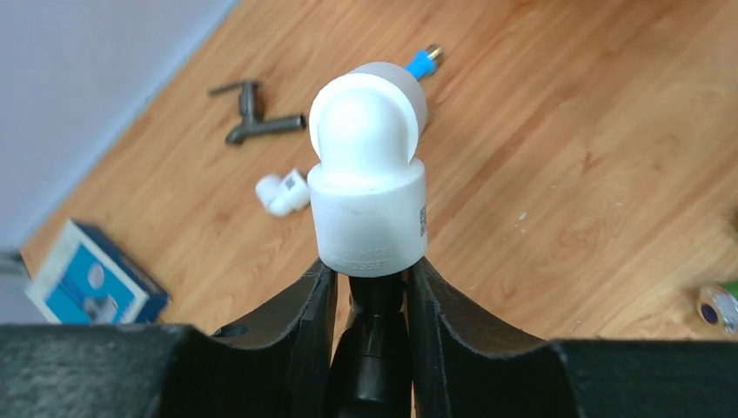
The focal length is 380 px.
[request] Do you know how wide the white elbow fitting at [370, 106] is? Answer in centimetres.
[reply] 3.3 centimetres
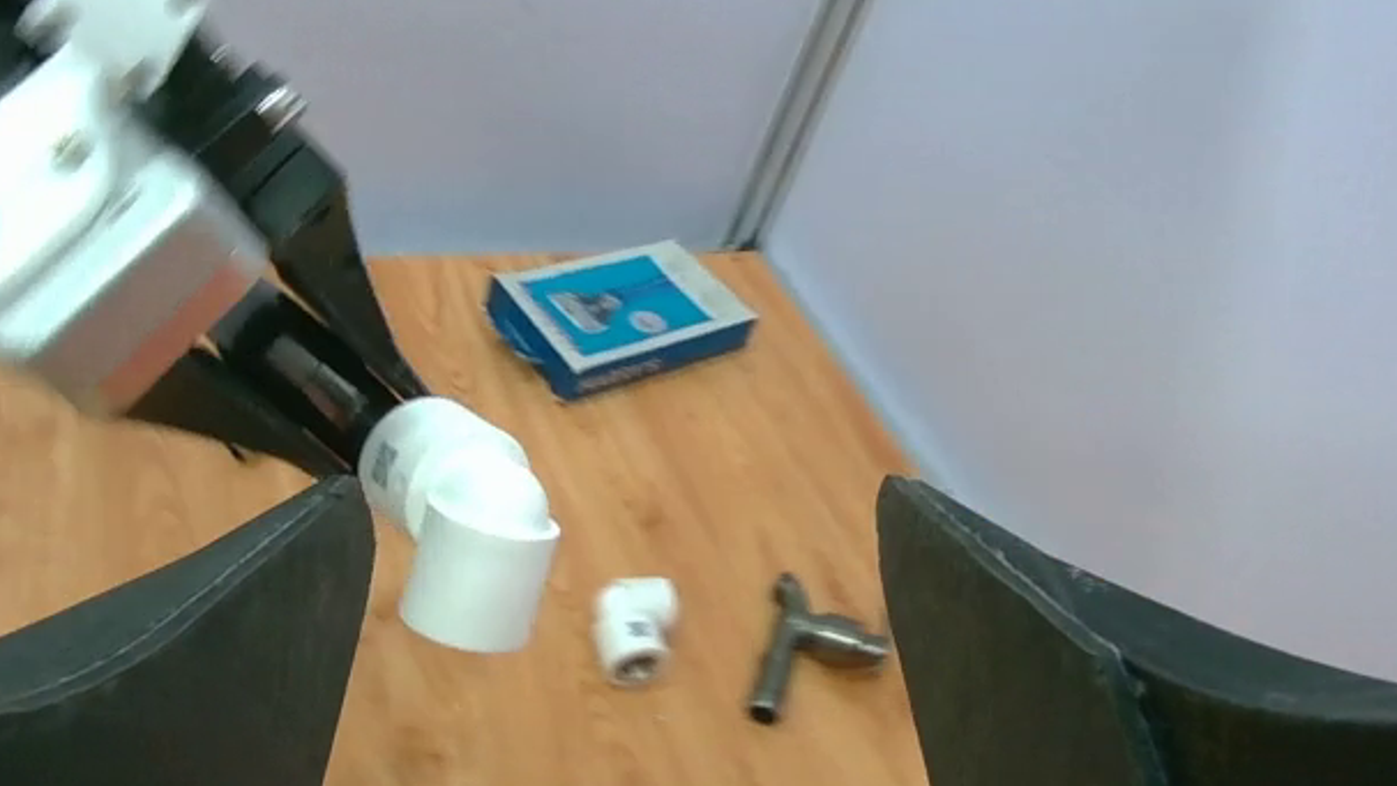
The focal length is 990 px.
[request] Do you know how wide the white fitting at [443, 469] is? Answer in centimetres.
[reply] 3.3 centimetres
